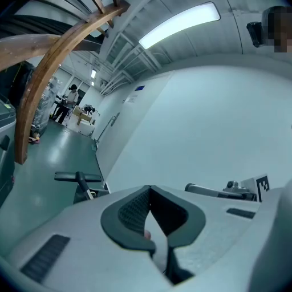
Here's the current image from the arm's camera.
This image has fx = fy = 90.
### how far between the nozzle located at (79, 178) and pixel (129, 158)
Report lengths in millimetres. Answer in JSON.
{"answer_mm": 668}

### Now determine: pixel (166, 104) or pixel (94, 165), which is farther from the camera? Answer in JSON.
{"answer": "pixel (94, 165)"}

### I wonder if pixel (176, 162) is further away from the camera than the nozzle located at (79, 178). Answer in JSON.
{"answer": true}

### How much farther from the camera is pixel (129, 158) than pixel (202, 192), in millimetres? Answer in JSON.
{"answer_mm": 907}

